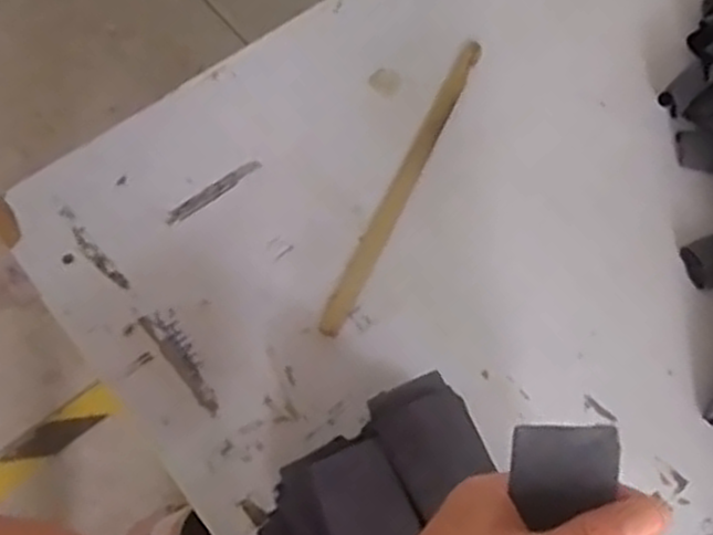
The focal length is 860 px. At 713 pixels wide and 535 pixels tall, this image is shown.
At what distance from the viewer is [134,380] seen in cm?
56.6

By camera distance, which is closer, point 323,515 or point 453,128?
point 323,515

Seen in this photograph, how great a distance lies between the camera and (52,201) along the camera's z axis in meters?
0.610

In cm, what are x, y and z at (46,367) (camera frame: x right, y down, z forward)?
(-49.4, 16.0, 137.3)

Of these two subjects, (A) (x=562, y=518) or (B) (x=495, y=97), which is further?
(B) (x=495, y=97)

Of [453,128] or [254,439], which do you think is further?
[453,128]

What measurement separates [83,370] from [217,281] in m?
0.861

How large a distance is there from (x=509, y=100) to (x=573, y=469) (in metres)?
0.373

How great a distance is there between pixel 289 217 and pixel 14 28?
4.357 feet

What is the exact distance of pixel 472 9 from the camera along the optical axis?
68.9cm

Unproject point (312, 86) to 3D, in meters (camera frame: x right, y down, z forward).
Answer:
(-0.034, -0.139, 0.662)

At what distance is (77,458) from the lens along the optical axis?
1294 mm

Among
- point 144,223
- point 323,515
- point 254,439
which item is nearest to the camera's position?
point 323,515

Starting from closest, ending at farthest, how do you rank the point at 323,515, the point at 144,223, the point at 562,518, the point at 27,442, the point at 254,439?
the point at 562,518 → the point at 323,515 → the point at 254,439 → the point at 144,223 → the point at 27,442

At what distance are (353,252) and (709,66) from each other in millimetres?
312

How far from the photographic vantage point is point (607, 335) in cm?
59.2

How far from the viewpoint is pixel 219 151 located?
0.634 metres

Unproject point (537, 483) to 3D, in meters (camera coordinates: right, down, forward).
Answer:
(0.075, 0.090, 0.356)

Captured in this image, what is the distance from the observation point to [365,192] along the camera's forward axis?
626 millimetres

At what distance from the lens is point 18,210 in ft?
1.980

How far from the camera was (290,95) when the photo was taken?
0.659 meters

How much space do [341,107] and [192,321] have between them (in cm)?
20.0

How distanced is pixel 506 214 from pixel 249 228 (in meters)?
0.186
